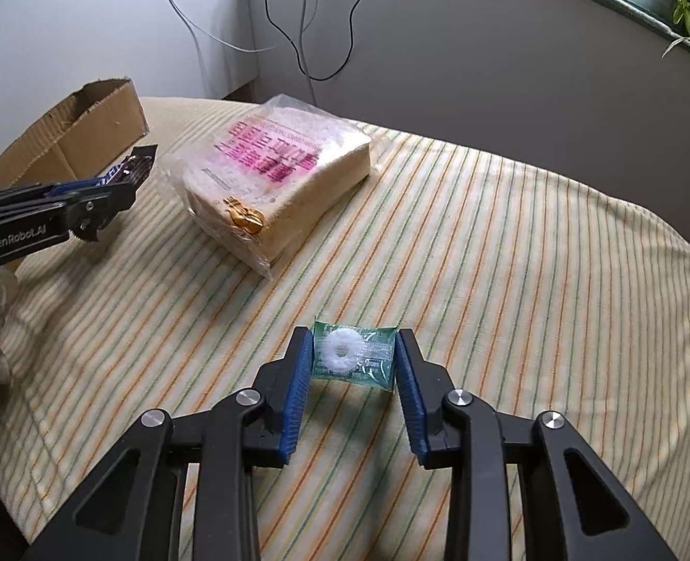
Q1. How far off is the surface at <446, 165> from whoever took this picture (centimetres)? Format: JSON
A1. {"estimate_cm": 20.7}

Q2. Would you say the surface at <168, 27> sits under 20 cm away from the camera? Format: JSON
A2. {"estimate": false}

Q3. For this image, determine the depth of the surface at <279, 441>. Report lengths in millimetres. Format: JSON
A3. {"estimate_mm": 70}

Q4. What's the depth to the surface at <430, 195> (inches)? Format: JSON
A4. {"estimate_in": 7.6}

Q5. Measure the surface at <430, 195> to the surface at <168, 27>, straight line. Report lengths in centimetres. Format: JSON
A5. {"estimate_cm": 54.4}

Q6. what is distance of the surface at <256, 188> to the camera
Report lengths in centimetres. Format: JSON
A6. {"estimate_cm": 15.6}

